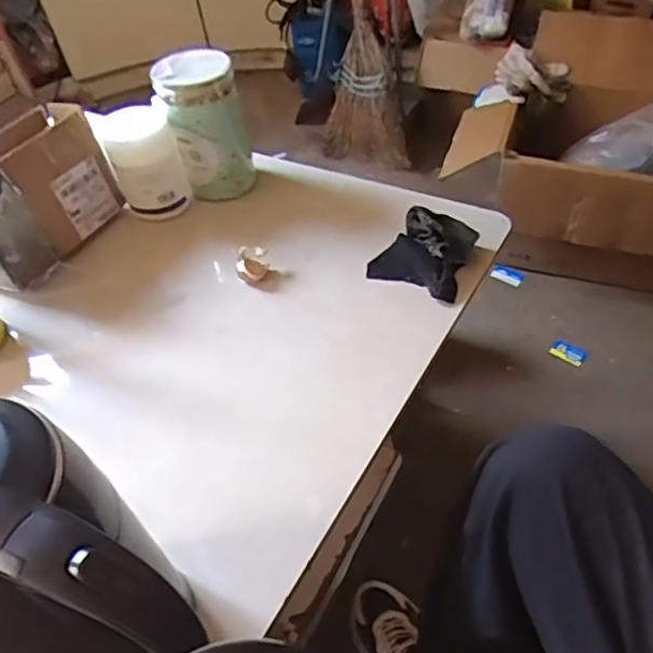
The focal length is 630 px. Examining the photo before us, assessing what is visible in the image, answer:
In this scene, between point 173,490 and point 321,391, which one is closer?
point 173,490

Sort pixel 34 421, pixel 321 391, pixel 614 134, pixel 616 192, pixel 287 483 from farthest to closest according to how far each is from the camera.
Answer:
pixel 614 134
pixel 616 192
pixel 321 391
pixel 287 483
pixel 34 421

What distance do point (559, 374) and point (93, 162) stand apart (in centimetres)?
89.9

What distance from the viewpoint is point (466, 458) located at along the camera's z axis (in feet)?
3.606

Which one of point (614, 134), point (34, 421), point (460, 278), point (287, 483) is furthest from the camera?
point (614, 134)

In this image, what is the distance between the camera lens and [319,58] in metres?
1.938

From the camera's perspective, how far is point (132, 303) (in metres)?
0.863

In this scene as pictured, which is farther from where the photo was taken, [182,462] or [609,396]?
[609,396]

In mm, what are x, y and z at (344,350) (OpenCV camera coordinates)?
(21, 29, 706)

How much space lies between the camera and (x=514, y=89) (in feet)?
4.708

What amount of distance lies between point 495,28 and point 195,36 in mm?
1198

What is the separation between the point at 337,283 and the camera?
0.781m

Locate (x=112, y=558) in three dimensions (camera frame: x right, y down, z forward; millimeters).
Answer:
(-101, 111, 296)

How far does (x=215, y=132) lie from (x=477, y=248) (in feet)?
1.227

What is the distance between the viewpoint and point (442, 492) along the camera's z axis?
3.513ft

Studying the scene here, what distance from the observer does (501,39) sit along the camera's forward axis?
5.424 feet

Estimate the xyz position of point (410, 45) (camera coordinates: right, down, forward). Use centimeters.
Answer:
(26.9, -86.5, 204.7)

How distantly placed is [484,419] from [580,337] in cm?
28.5

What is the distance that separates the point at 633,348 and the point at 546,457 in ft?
2.807

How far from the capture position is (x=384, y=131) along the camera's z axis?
1.773m

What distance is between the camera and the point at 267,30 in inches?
85.22

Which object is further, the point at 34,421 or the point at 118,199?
the point at 118,199

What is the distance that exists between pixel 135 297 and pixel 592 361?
868 mm
